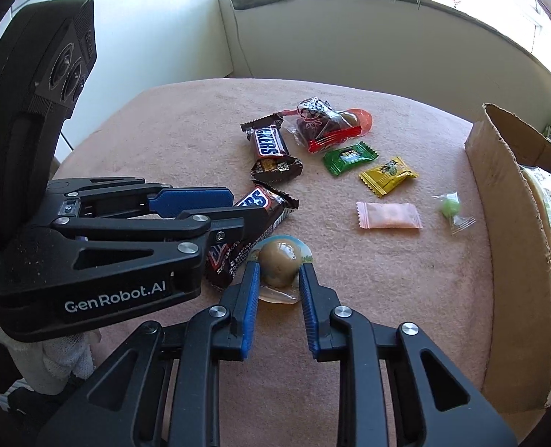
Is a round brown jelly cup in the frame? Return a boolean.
true
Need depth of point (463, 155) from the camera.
16.5 centimetres
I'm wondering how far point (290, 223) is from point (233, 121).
15.2 centimetres
